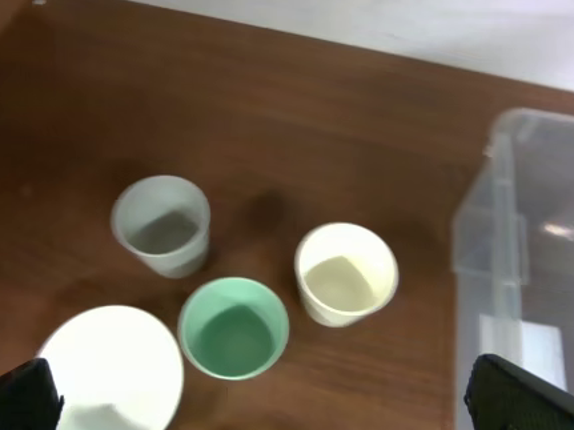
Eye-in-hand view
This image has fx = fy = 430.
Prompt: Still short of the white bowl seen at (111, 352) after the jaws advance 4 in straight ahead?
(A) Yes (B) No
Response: A

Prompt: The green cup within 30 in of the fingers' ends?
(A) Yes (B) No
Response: A

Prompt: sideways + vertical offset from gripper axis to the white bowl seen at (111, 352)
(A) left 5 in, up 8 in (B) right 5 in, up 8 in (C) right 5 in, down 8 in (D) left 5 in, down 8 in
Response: D

